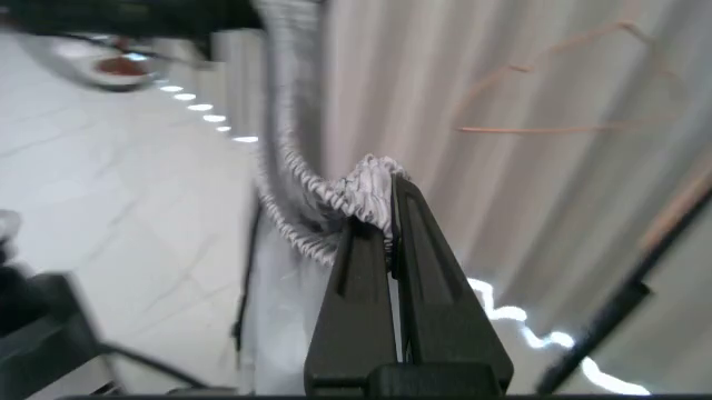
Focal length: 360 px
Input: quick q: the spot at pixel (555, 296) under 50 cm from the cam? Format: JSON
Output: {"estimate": false}
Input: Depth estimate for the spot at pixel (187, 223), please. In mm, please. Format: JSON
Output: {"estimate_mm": 1559}
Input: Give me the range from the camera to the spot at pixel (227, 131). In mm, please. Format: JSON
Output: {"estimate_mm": 2225}
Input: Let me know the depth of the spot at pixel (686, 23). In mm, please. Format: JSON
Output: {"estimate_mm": 824}
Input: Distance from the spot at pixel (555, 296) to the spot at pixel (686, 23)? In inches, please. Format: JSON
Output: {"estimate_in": 33.6}
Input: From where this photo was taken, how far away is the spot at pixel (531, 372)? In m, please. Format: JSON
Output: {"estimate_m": 1.225}
